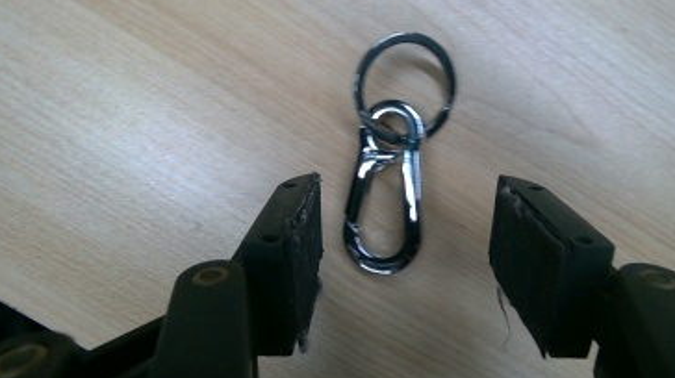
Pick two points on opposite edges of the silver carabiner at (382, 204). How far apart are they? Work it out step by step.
Actual size ≈ 5.1 cm
Opposite edges: (380, 273), (386, 101)
Size in pixels = √((386 - 380)² + (273 - 101)²) = 172 px
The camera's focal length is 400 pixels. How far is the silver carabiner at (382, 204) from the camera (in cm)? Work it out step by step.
Depth = focal length × actual size / size in pixels = 400 × 5.1 / 172 = 11.9 cm
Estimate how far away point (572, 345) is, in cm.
7.5
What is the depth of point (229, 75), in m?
0.118
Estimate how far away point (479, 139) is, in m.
0.119
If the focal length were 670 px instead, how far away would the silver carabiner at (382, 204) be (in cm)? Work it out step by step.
Depth = focal length × actual size / size in pixels = 670 × 5.1 / 172 = 19.9 cm
